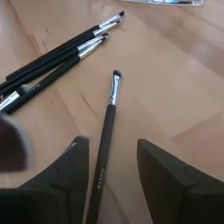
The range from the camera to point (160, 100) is 0.146 metres.
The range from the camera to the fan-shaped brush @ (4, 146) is 0.125 metres.
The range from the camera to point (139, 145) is 0.103 metres.
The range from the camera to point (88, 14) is 0.233 metres.
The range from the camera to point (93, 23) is 0.220 metres.
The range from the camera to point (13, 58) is 0.189 metres.
